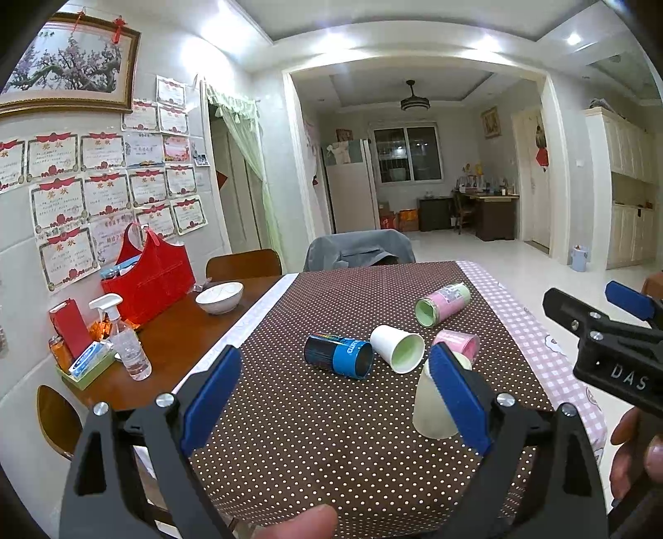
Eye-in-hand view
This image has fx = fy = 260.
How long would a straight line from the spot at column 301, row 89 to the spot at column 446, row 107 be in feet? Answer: Just about 10.2 feet.
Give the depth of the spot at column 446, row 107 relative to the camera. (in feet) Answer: Looks like 13.1 feet.
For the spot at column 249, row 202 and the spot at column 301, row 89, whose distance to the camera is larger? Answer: The spot at column 301, row 89 lies farther out.
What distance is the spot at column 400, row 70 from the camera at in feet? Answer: Around 8.5 feet.
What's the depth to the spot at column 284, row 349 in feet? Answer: 1.7 feet.
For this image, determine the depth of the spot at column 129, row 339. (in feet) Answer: I'd say 1.4 feet.
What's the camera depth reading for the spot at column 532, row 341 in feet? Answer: The depth is 1.3 feet.
